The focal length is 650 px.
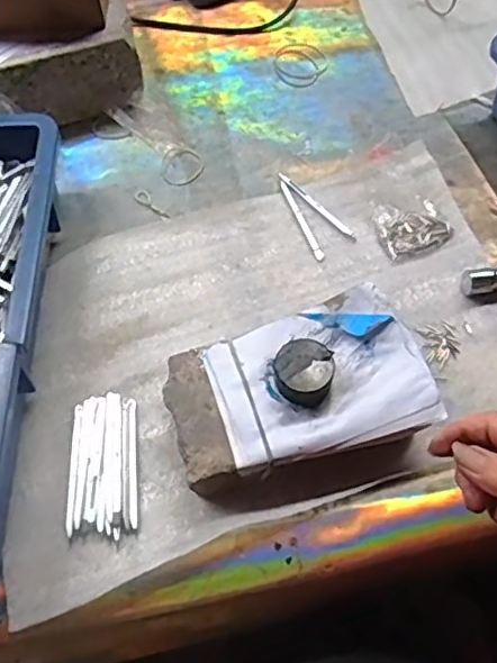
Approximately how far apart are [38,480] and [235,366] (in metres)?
0.152

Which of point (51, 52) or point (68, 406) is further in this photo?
point (51, 52)

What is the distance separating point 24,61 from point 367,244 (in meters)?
0.327

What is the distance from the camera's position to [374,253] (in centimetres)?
52.7

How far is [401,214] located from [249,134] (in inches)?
6.49

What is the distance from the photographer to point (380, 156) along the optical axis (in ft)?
1.781

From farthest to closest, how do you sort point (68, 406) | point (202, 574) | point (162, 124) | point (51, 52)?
1. point (162, 124)
2. point (51, 52)
3. point (68, 406)
4. point (202, 574)

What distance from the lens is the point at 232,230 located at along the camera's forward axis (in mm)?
540

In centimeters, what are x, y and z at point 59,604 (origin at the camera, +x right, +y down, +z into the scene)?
(-11.4, 16.3, 40.4)

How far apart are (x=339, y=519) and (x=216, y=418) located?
0.342ft

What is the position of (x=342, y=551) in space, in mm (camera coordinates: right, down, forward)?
(61, 141, 432)

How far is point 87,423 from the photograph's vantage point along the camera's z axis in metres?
0.460

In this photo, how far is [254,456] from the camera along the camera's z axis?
1.350 ft

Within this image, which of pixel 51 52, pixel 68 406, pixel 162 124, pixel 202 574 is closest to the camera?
pixel 202 574

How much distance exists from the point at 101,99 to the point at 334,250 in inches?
10.38

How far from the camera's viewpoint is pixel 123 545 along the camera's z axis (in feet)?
1.388

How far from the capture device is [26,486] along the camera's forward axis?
443mm

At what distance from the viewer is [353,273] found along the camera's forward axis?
0.516 metres

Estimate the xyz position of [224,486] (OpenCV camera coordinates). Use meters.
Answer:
(-0.016, 0.103, 0.444)

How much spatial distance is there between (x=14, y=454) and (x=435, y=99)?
1.582ft

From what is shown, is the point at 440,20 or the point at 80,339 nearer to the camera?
the point at 80,339

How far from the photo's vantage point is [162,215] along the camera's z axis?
1.820 ft

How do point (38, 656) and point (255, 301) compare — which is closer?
point (38, 656)
